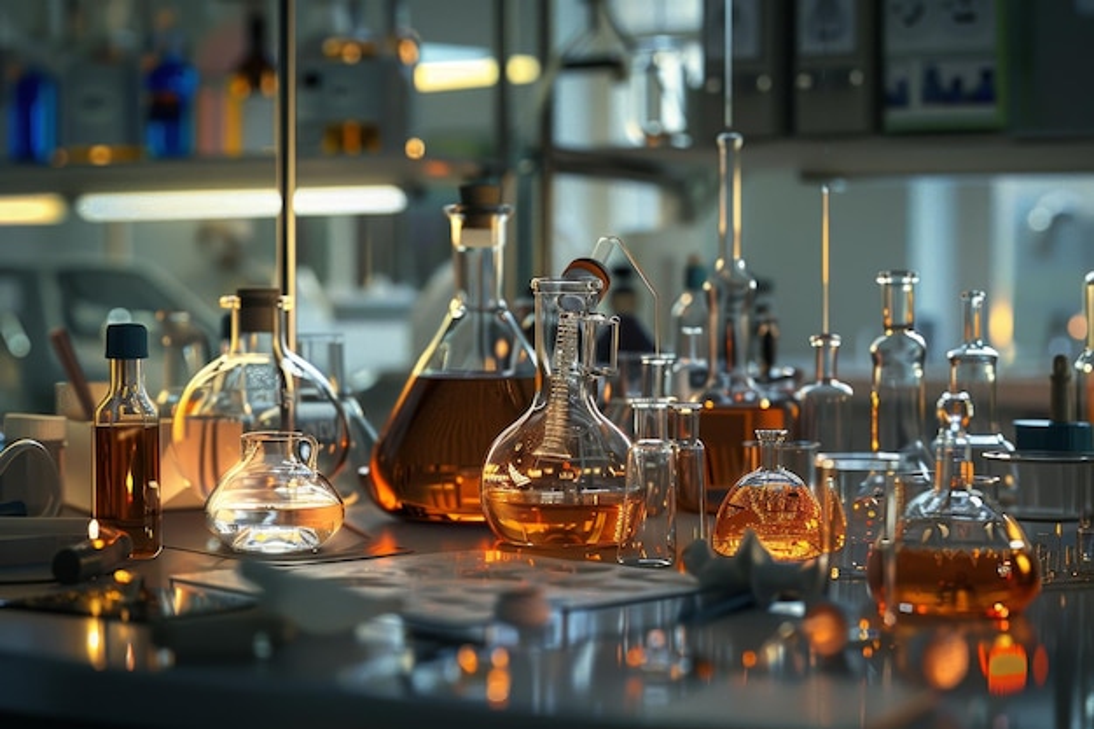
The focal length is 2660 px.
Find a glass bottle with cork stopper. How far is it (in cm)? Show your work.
Position in the image: (128, 444)
Endpoints: (123, 324), (133, 556)
Size in pixels = √((133 - 123)² + (556 - 324)²) = 232 px
Physical size ≈ 14.2 cm
Distance from the camera = focal length × physical size / size in pixels = 2660 × 14.2 / 232 = 162.8 cm
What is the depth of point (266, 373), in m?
1.857
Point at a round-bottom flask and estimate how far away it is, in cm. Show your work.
Position in the image: (560, 436)
Endpoints: (553, 544), (570, 282)
Size in pixels = √((570 - 553)² + (544 - 282)²) = 263 px
Physical size ≈ 16.4 cm
Distance from the camera = focal length × physical size / size in pixels = 2660 × 16.4 / 263 = 165.9 cm
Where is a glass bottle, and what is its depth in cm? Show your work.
Position in the image: (733, 343)
Endpoints: (726, 493), (729, 133)
Size in pixels = √((729 - 726)² + (493 - 133)²) = 360 px
Physical size ≈ 25.7 cm
Distance from the camera = focal length × physical size / size in pixels = 2660 × 25.7 / 360 = 189.9 cm
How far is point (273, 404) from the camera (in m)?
1.859
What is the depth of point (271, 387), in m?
1.859
